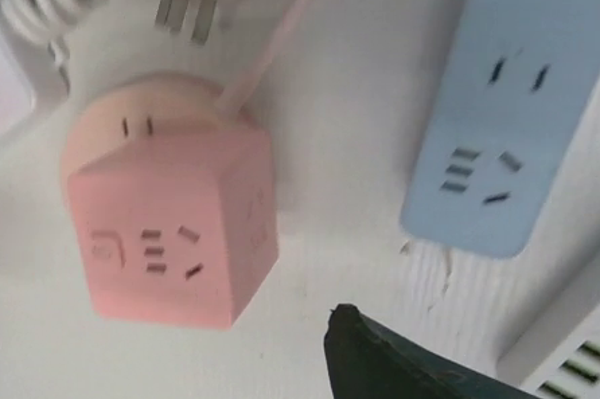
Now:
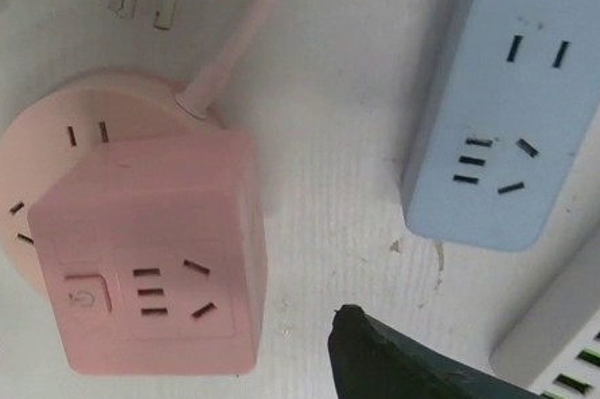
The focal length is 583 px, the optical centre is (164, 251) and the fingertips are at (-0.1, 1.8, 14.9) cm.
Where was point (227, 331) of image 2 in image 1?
[211, 291]
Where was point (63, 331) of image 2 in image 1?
[89, 278]
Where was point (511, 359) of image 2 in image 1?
[510, 366]
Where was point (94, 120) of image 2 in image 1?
[143, 115]
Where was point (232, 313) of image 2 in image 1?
[215, 276]
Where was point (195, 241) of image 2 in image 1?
[189, 212]
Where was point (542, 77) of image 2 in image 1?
[523, 96]
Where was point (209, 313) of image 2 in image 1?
[197, 274]
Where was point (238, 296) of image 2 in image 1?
[221, 262]
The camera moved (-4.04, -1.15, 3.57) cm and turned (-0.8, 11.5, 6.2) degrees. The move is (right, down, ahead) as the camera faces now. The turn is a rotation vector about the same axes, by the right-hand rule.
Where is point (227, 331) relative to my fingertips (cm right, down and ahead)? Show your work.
Match in image 1: (211, 291)
Lens distortion: small
Without the rotation = (211, 291) rotated by (0.8, -11.5, -6.2) degrees = (97, 284)
Shift in x = 97 - 227 = -130 px
Pixels from centre = 97 - 164 = -67 px
Depth = (focal length × move right - pixels from centre × move ahead) / shift = (583 × (-4.04) - (-67) × 3.57) / (-130) = (-2355.32 - (-239.19)) / (-130) = -2116.13 / (-130) = 16.3 cm
Right of the camera = (x - centre x) × depth / focal length = (227 - 164) × 16.3 / 583 = 1.8 cm
Down from the camera = (y - centre y) × depth / focal length = (331 - 251) × 16.3 / 583 = 2.2 cm
From the fingertips = (right, down, depth) - fingertips = (1.8, 2.2, 16.3) - (-0.1, 1.8, 14.9) = (1.9, 0.4, 1.4) cm
Between the fingers? maybe
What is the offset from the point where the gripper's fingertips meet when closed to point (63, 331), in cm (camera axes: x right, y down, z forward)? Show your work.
Match in image 1: (89, 278)
Lens distortion: small
Without the rotation = (89, 278) rotated by (0.8, -11.5, -6.2) degrees = (-31, 286)
Shift in x = -31 - 63 = -94 px
Pixels from centre = -31 - 164 = -195 px
Depth = (focal length × move right - pixels from centre × move ahead) / shift = (583 × (-4.04) - (-195) × 3.57) / (-94) = (-2355.32 - (-696.15)) / (-94) = -1659.17 / (-94) = 17.7 cm
Right of the camera = (x - centre x) × depth / focal length = (63 - 164) × 17.7 / 583 = -3.1 cm
Down from the camera = (y - centre y) × depth / focal length = (331 - 251) × 17.7 / 583 = 2.4 cm
From the fingertips = (right, down, depth) - fingertips = (-3.1, 2.4, 17.7) - (-0.1, 1.8, 14.9) = (-3.0, 0.6, 2.8) cm
Between the fingers? no
